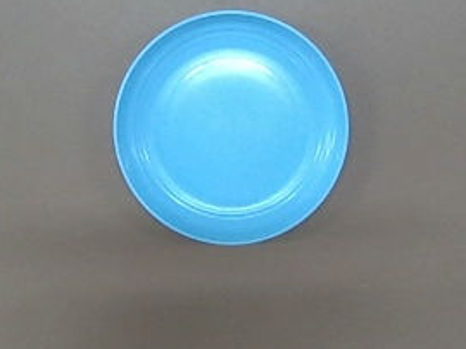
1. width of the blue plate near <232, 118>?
196 mm
